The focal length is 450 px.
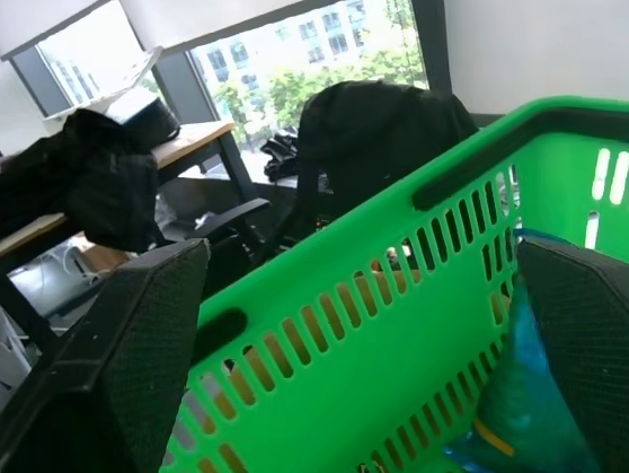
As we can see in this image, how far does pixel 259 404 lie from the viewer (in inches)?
9.71

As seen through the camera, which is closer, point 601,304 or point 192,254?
point 601,304

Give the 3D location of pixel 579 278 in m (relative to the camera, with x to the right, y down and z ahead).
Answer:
(0.048, 0.008, 0.079)

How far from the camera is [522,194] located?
305mm

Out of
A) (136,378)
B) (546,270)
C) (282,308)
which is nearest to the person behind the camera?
(136,378)

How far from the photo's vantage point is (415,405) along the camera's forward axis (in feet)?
0.980

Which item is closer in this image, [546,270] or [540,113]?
[546,270]

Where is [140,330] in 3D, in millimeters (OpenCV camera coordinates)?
(-27, 15, 70)

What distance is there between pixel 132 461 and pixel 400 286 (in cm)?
22.2

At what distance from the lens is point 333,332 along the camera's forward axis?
0.258 metres

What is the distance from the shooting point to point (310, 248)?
24.1 centimetres

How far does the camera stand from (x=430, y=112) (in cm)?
88.5

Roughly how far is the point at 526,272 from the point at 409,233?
16.8 centimetres

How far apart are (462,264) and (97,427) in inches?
10.46

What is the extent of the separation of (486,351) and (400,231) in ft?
0.419

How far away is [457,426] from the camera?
1.053 ft

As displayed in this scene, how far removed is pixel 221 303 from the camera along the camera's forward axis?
22.4cm

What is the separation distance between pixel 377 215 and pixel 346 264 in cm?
3.3

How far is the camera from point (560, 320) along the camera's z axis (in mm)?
85

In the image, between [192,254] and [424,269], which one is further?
[424,269]

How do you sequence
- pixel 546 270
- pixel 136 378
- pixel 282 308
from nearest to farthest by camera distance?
1. pixel 136 378
2. pixel 546 270
3. pixel 282 308

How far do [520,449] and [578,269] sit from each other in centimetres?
22.7

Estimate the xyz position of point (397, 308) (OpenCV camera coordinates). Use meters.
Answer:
(0.052, 0.045, 0.276)
